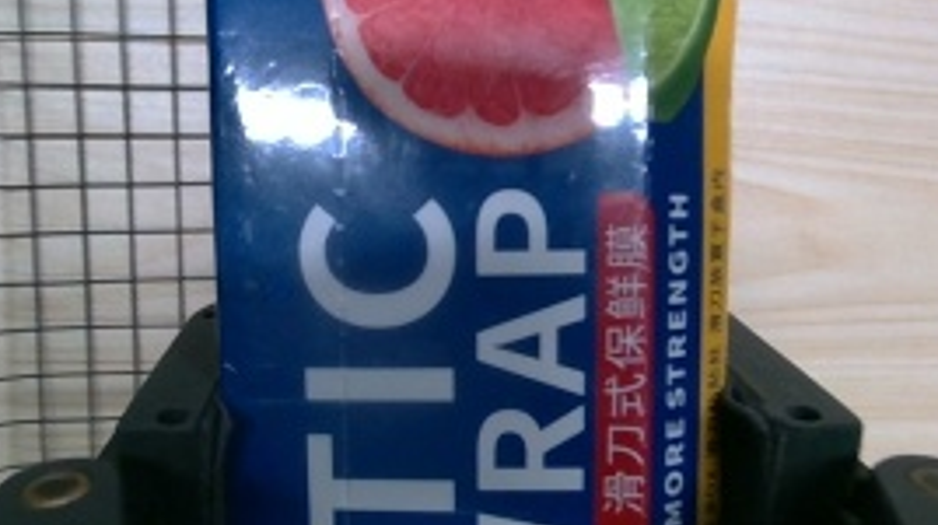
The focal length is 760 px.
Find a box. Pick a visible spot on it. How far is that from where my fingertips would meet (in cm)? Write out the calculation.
Where the fingertips would meet: pixel (446, 351), depth ~ 11.4 cm
Box: pixel (470, 33), depth ~ 6.4 cm
Ahead = object depth - fingertip depth = 6.4 - 11.4 = -5.0 cm
Right of the fingertips ~ -0.2 cm
Down from the fingertips ~ -3.0 cm
Distance = sqrt(ahead**2 + right**2 + down**2) = sqrt((-5.0)**2 + (-0.2)**2 + (-3.0)**2) = 5.8 cm
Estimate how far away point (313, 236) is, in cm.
6.7
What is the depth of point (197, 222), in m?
0.211
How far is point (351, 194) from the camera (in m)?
0.066
